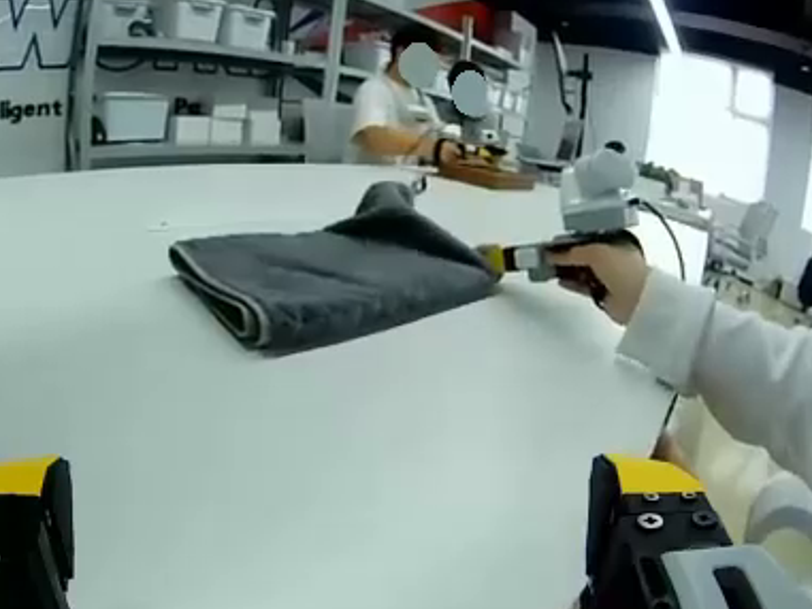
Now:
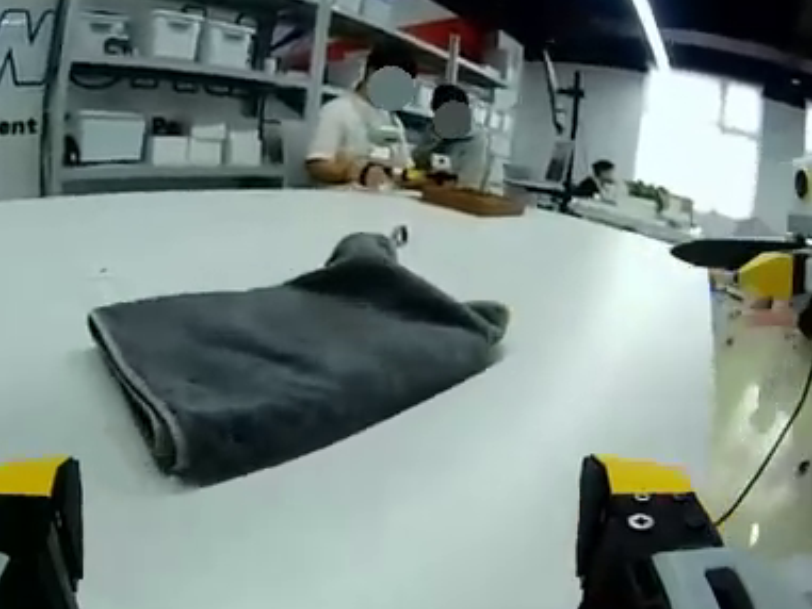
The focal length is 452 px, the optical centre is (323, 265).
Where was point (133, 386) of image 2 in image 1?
[218, 290]
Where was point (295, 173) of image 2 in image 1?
[316, 151]
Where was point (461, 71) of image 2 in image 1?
[474, 53]
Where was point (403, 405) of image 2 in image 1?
[425, 313]
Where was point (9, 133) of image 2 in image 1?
[34, 115]
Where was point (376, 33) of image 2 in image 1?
[390, 15]
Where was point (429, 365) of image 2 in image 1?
[446, 287]
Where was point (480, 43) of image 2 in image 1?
[492, 25]
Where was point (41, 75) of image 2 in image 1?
[66, 58]
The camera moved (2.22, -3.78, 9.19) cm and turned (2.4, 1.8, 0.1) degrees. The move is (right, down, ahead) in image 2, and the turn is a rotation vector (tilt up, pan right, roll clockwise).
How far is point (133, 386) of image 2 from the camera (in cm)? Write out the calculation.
In image 1: (218, 290)
Lens distortion: too large to triangulate
Estimated depth ≈ 24.7 cm
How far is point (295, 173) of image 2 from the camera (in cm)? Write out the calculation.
In image 1: (316, 151)
Lens distortion: small
Corrected for the turn = (316, 151) rotated by (-2.4, -1.8, -0.1) degrees = (302, 171)
Shift in x = 302 - 295 = 7 px, too small to triangulate
Estimated depth ≈ 198.2 cm
